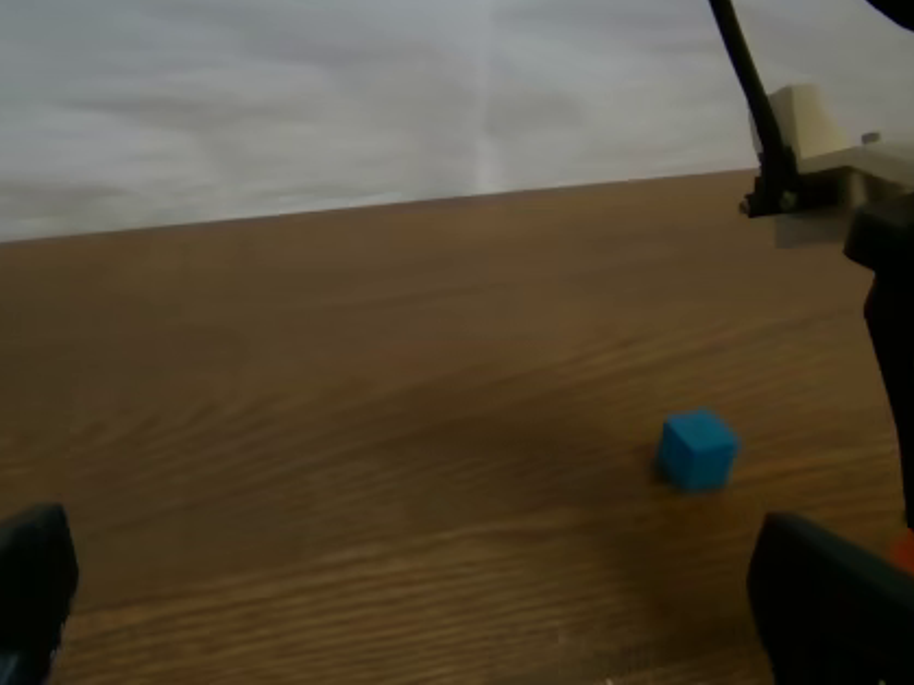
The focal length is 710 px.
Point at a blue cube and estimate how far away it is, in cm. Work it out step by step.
Location: (696, 452)
Edge pixels: (698, 411), (698, 489)
Apparent size = 489 - 411 = 78 px
Actual size: about 3.9 cm
Distance from the camera = focal length * actual size / apparent size = 710 * 3.9 / 78 = 35.5 cm
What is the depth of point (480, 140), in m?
0.66
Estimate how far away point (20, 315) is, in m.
0.49
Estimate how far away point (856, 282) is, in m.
0.54
